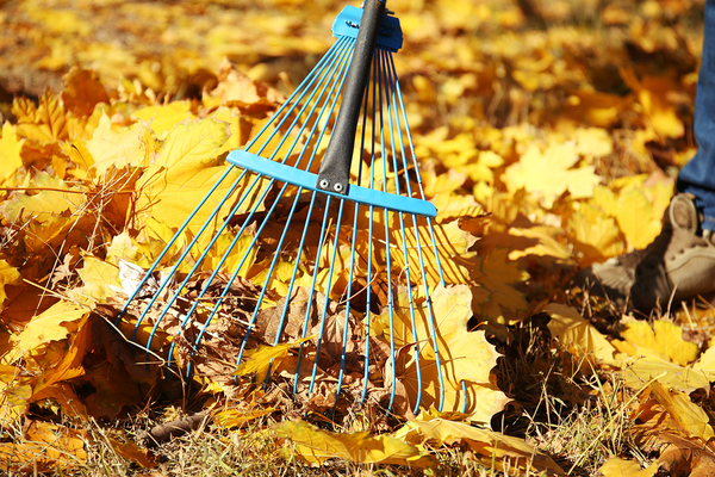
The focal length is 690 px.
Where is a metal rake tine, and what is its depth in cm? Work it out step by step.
Location: (347, 310)
Edges: (333, 413), (356, 203)
Apparent span = sqrt((356 - 333)**2 + (413 - 203)**2) = 211 px
Actual span ~ 23.1 cm
Depth = focal length * actual span / apparent span = 690 * 23.1 / 211 = 75.5 cm
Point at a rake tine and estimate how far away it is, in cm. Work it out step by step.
Location: (327, 295)
Edges: (310, 392), (343, 199)
Apparent span = sqrt((343 - 310)**2 + (392 - 199)**2) = 196 px
Actual span ~ 22.1 cm
Depth = focal length * actual span / apparent span = 690 * 22.1 / 196 = 77.8 cm
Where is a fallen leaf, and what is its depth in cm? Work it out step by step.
Location: (349, 446)
Edges: (275, 433), (435, 459)
Apparent span = sqrt((435 - 275)**2 + (459 - 433)**2) = 162 px
Actual span ~ 15.9 cm
Depth = focal length * actual span / apparent span = 690 * 15.9 / 162 = 67.7 cm
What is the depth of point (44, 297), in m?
0.809
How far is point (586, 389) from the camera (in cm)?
88.5
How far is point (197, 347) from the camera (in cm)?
77.1
